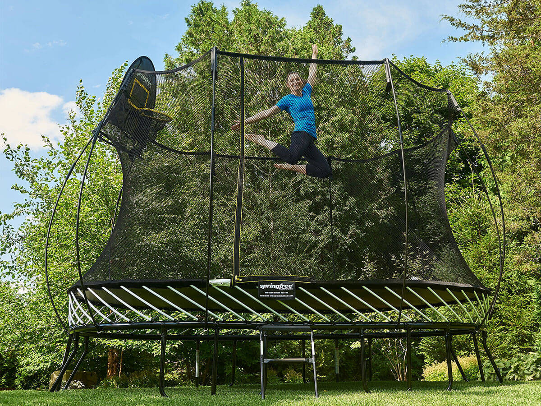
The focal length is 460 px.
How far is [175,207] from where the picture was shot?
15.1 ft

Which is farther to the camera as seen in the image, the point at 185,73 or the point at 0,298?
the point at 0,298

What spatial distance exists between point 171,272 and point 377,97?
9.36 ft

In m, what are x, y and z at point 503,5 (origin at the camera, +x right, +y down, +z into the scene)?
(4.76, -4.03, 9.36)

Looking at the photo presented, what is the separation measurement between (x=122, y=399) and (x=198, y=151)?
255cm

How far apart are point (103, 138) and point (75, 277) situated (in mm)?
4394

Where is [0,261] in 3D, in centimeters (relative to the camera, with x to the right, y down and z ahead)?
(-533, 116, 905)

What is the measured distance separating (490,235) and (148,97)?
653cm

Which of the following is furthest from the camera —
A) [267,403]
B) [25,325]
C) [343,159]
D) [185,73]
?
[25,325]

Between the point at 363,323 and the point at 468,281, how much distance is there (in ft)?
5.24

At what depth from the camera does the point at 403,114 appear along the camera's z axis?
6.98m

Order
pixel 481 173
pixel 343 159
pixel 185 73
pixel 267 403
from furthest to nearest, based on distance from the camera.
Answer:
pixel 481 173 > pixel 343 159 > pixel 185 73 > pixel 267 403

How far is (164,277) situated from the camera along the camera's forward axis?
13.2ft

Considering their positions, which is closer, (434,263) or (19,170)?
(434,263)

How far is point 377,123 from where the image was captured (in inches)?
218

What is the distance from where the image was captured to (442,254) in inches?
195

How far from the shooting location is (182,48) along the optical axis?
13805mm

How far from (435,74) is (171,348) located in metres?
11.4

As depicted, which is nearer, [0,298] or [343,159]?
[343,159]

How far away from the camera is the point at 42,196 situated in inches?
371

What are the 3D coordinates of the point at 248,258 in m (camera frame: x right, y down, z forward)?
(-0.20, 0.51, 4.18)

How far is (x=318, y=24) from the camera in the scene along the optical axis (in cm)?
1395

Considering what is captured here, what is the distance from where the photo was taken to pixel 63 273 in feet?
26.9
